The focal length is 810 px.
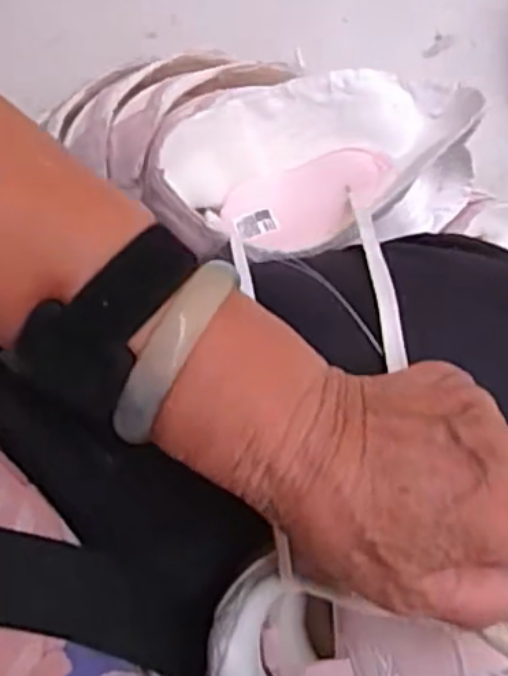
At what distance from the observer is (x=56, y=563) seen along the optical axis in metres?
0.301

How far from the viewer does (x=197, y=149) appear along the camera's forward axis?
485mm

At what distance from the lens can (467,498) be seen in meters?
0.257

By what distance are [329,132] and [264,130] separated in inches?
1.64

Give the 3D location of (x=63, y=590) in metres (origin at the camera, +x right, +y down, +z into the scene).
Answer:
(-0.064, 0.085, 0.300)

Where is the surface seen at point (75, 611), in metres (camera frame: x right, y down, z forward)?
(-0.061, 0.093, 0.303)

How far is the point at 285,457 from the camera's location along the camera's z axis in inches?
10.24

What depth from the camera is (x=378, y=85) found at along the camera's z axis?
49.9 cm

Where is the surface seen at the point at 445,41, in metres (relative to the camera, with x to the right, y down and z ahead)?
(0.198, -0.307, 0.790)

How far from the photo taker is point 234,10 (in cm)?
83.0

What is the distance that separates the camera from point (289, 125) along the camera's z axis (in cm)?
51.0

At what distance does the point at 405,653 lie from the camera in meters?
0.318

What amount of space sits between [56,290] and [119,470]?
80 mm

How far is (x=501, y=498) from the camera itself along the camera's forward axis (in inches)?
10.07

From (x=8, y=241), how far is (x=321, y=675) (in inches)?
7.99

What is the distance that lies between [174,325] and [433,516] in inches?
3.95
